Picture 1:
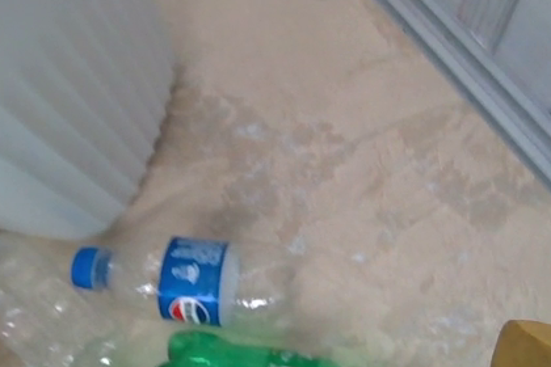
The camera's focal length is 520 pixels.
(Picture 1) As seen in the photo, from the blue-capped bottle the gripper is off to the right.
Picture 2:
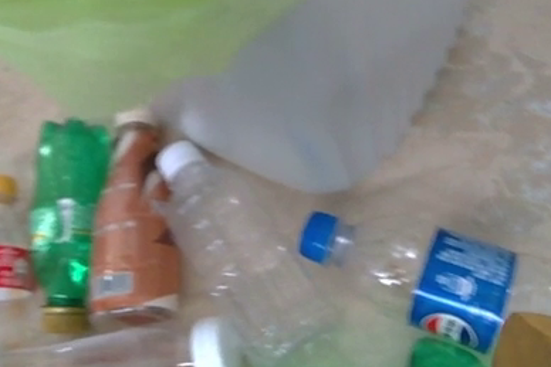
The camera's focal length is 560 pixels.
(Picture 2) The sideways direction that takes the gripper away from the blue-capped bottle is left.
